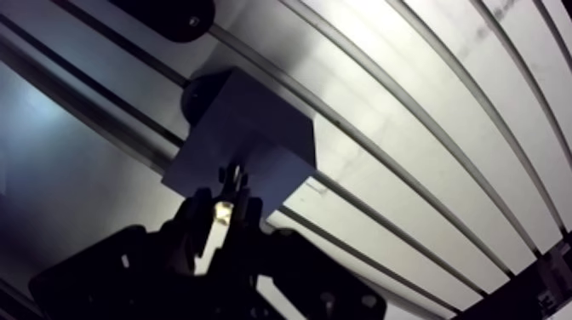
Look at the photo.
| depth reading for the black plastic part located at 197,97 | 23.5 centimetres |
